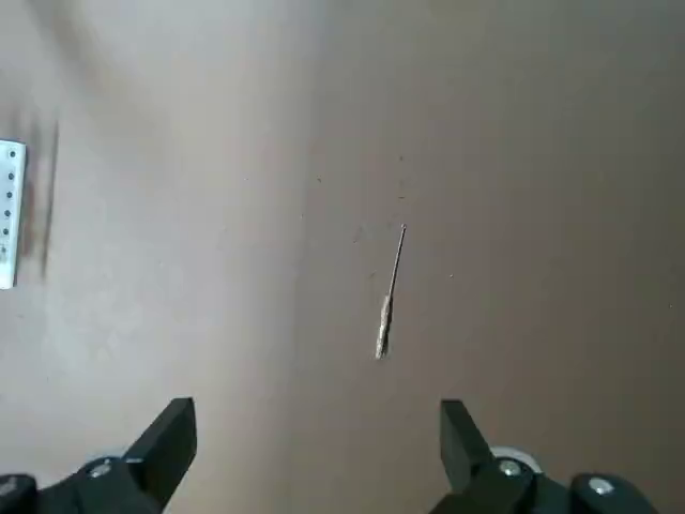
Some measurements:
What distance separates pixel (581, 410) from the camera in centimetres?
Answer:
About 59.5 centimeters from the camera.
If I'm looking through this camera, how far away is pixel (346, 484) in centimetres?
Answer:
About 61.8 centimeters from the camera.
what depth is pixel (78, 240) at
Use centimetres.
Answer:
Depth: 61.7 centimeters.
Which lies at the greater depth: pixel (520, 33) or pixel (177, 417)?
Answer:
Pixel (520, 33), it's more distant.
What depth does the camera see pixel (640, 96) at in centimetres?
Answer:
Pixel (640, 96) sits about 56.9 centimeters away.
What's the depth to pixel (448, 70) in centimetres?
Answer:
57.9 centimeters from the camera.
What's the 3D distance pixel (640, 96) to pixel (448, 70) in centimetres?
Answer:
Around 26.6 centimeters, point to point.
